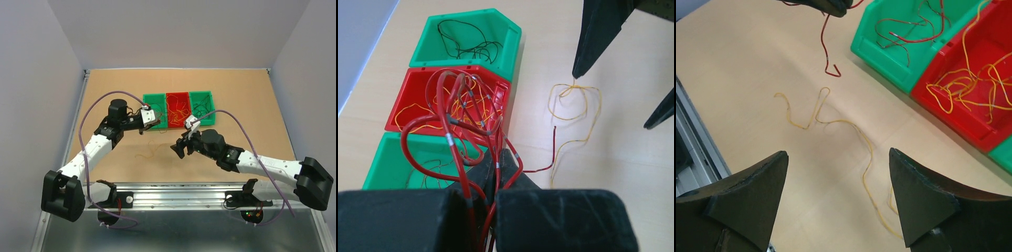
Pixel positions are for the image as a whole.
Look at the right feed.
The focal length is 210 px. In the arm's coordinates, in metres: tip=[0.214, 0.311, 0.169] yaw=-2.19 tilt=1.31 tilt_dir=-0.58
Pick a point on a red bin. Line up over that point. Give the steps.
Red bin: at (991, 142)
Where the gripper would land: (855, 186)
Error right in the image ≈ 0.163 m
Error up in the image ≈ 0.039 m
Image right, in the arm's axes = (cos(yaw), sin(yaw)) = (cos(-2.19), sin(-2.19)) = (-0.580, -0.814)
Image up, in the arm's axes = (-sin(yaw), cos(yaw)) = (0.814, -0.580)
Move = error right · image right + error up · image up = 0.163 · (-0.580, -0.814) + 0.039 · (0.814, -0.580) = (-0.063, -0.155) m
Goal = tip + move = (0.214, 0.311) + (-0.063, -0.155) = (0.151, 0.156) m
Length of the move = √((-0.063)² + (-0.155)²) = 0.167 m
Lined up before moving (within 0.02 m)? 0.167 ≥ 0.02, so no
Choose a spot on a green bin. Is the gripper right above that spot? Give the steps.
Green bin: at (886, 58)
Where the gripper would land: (855, 186)
Error right in the image ≈ 0.053 m
Error up in the image ≈ 0.168 m
Image right, in the arm's axes = (cos(yaw), sin(yaw)) = (cos(-2.19), sin(-2.19)) = (-0.580, -0.814)
Image up, in the arm's axes = (-sin(yaw), cos(yaw)) = (0.814, -0.580)
Move = error right · image right + error up · image up = 0.053 · (-0.580, -0.814) + 0.168 · (0.814, -0.580) = (0.106, -0.141) m
Goal = tip + move = (0.214, 0.311) + (0.106, -0.141) = (0.320, 0.170) m
Length of the move = √(0.106² + (-0.141)²) = 0.176 m
Lined up (within 0.02 m)? 0.176 ≥ 0.02, so no
